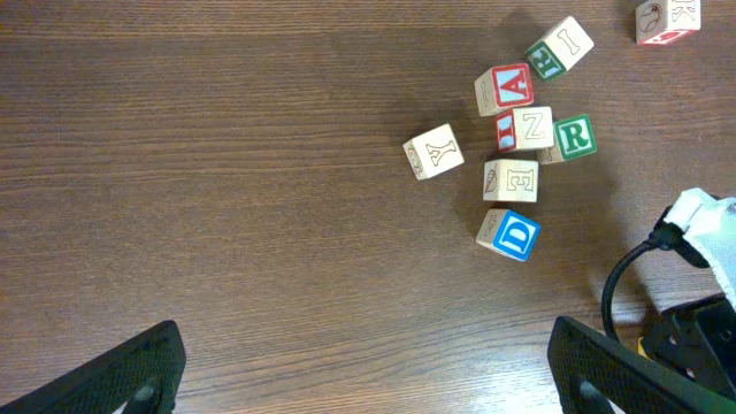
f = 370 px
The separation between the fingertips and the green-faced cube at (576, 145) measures 256 mm.
